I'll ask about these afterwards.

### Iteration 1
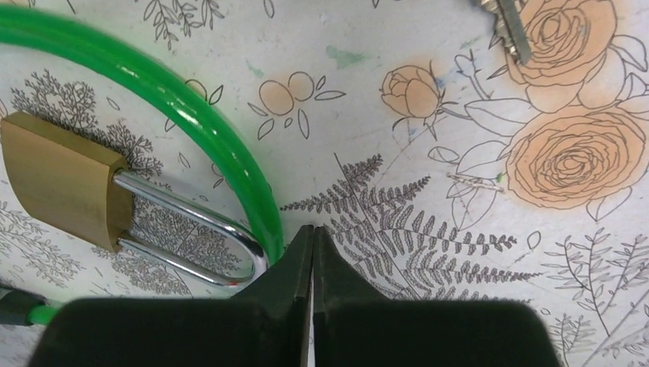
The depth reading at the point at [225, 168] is 12.9 centimeters.
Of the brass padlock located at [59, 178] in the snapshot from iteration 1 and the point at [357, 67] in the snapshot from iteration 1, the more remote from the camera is the brass padlock located at [59, 178] in the snapshot from iteration 1.
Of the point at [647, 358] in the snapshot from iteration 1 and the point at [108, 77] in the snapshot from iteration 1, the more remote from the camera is the point at [647, 358] in the snapshot from iteration 1.

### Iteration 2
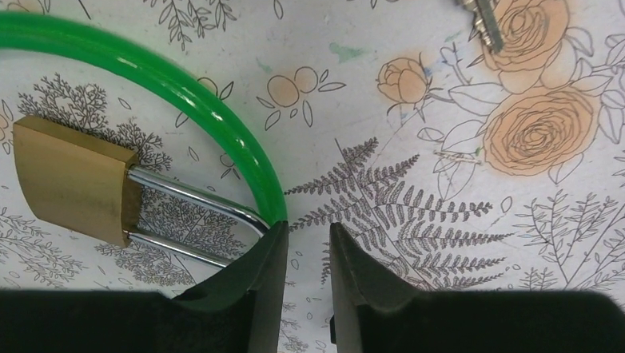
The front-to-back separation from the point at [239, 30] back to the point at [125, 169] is 2.1 centimeters.
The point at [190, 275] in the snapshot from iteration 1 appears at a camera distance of 18.0 centimeters.
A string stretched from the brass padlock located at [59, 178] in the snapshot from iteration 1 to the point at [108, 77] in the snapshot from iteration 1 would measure 5.3 centimeters.
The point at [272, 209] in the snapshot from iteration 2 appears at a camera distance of 15.3 centimeters.
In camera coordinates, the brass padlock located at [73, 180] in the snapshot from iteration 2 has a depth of 14.2 centimeters.
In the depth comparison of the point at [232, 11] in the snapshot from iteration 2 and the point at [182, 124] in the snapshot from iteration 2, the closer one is the point at [232, 11] in the snapshot from iteration 2.
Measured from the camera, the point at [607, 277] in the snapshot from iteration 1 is 14.1 centimeters away.
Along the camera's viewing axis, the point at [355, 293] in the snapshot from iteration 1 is 7.9 centimeters out.
